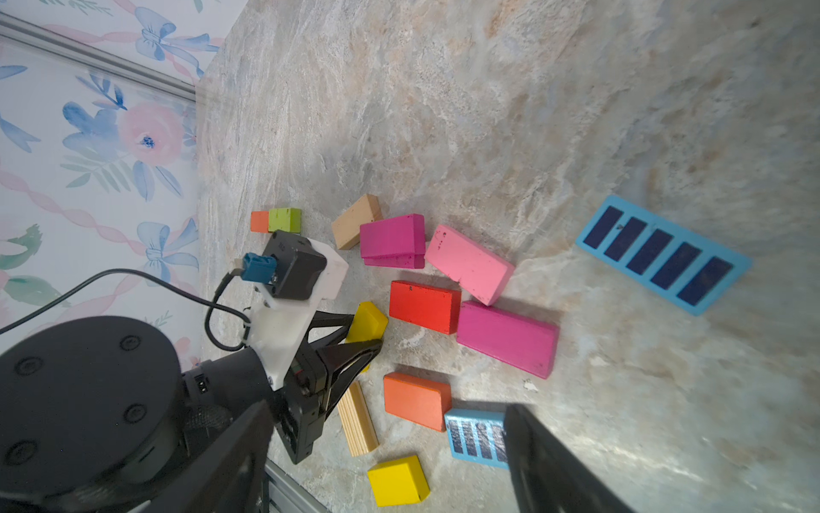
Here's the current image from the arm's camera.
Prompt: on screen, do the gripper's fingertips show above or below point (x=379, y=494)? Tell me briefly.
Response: The gripper's fingertips appear above point (x=379, y=494) in the image.

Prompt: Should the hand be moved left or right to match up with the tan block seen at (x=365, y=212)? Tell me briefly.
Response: Left.

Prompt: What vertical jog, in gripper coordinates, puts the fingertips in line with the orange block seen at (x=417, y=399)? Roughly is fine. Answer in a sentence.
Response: Move the gripper 11 cm down.

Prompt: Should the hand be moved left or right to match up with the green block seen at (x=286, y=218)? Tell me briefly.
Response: Left.

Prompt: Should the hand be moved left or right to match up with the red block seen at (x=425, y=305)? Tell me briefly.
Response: Right.

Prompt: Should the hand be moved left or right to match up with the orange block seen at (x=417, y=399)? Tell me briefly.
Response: Right.

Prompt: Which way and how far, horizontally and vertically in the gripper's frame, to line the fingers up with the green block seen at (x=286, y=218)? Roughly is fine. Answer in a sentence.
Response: Move the gripper 14 cm left and 4 cm down.

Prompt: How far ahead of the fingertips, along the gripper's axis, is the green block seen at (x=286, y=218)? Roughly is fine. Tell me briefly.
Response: Close to 29 cm.

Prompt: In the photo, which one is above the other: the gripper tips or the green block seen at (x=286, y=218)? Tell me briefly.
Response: The green block seen at (x=286, y=218) appears above the gripper tips in the photo.

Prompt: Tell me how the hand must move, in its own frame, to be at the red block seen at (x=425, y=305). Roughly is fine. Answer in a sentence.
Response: The fingertips will meet the red block seen at (x=425, y=305) after a gripper-frame move of 2 cm right, 5 cm down and 13 cm forward.

